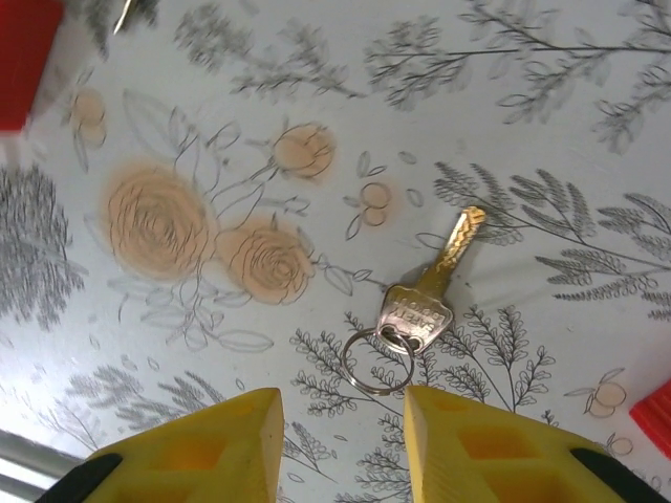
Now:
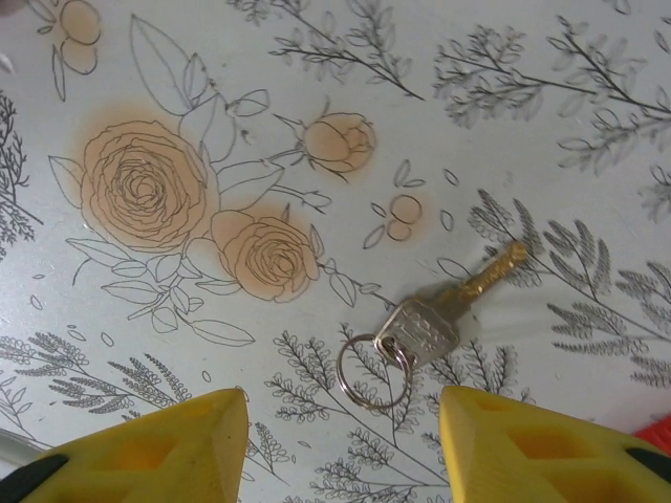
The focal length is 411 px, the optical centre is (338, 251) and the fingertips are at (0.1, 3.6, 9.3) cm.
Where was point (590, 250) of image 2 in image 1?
[562, 196]
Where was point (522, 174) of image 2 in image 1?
[472, 139]
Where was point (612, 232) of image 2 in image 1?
[578, 173]
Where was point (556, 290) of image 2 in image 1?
[540, 242]
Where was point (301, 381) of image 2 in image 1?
[323, 376]
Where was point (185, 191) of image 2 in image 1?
[189, 222]
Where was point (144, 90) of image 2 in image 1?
[143, 147]
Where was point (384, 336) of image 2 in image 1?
[382, 324]
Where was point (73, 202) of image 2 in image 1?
[107, 251]
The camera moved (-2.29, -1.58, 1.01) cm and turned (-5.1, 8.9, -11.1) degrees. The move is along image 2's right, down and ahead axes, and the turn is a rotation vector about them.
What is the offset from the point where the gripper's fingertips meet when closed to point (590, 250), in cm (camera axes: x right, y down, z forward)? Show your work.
Match in image 1: (562, 196)
Lens distortion: small
Corrected for the turn = (562, 196) rotated by (5.1, -8.9, 11.1) degrees = (497, 200)
Parallax in x = 497 - 590 = -93 px
Pixels from centre = 497 - 338 = 159 px
Depth = (focal length * move right - pixels from centre * move ahead) / parallax = (411 * (-2.29) - 159 * 1.01) / (-93) = (-941.19 - 160.59) / (-93) = -1101.78 / (-93) = 11.8 cm
Right of the camera = (x - centre x) * depth / focal length = (590 - 338) * 11.8 / 411 = 7.2 cm
Down from the camera = (y - centre y) * depth / focal length = (250 - 251) * 11.8 / 411 = 0.0 cm
From the fingertips = (right, down, depth) - fingertips = (7.2, 0.0, 11.8) - (0.1, 3.6, 9.3) = (7.1, -3.6, 2.5) cm
If I closed now, would that point be between the fingertips? no
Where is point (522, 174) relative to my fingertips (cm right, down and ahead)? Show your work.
Match in image 1: (472, 139)
Lens distortion: small
Corrected for the turn = (472, 139) rotated by (5.1, -8.9, 11.1) degrees = (429, 126)
Parallax in x = 429 - 522 = -93 px
Pixels from centre = 429 - 338 = 91 px
Depth = (focal length * move right - pixels from centre * move ahead) / parallax = (411 * (-2.29) - 91 * 1.01) / (-93) = (-941.19 - 91.91) / (-93) = -1033.1 / (-93) = 11.1 cm
Right of the camera = (x - centre x) * depth / focal length = (522 - 338) * 11.1 / 411 = 5.0 cm
Down from the camera = (y - centre y) * depth / focal length = (174 - 251) * 11.1 / 411 = -2.1 cm
From the fingertips = (right, down, depth) - fingertips = (5.0, -2.1, 11.1) - (0.1, 3.6, 9.3) = (4.9, -5.7, 1.8) cm
If I closed now, would that point be between the fingertips? no
